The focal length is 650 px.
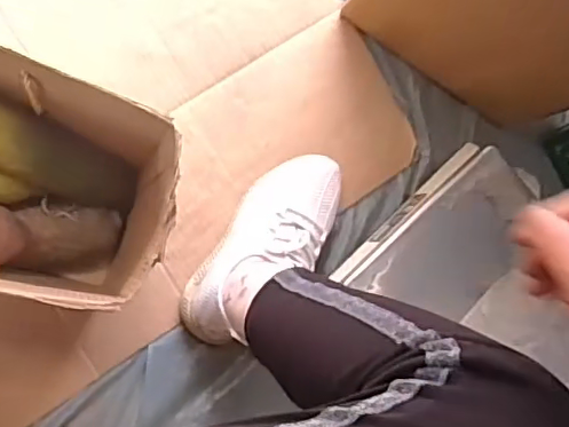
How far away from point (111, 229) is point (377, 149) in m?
0.327

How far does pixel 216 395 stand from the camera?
0.735 metres

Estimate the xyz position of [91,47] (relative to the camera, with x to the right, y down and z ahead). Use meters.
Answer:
(-0.220, -0.186, 0.716)

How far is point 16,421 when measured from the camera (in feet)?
2.164

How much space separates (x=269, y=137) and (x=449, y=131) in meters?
0.231

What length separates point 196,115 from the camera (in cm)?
73.8

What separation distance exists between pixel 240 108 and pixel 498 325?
14.54 inches

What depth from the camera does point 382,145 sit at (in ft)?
2.605

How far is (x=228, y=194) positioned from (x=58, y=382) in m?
0.280

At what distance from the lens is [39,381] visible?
670mm

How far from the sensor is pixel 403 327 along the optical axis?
425 millimetres

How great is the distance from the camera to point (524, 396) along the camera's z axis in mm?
384

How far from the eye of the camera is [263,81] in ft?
2.519

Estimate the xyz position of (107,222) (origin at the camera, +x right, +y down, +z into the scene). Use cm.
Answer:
(-18.4, 1.0, 65.2)

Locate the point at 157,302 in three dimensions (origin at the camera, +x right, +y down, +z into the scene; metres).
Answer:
(-0.144, 0.100, 0.711)

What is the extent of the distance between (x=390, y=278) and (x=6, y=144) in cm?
41.8

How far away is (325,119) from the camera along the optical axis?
2.545 feet

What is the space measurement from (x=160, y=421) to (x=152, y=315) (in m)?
0.121
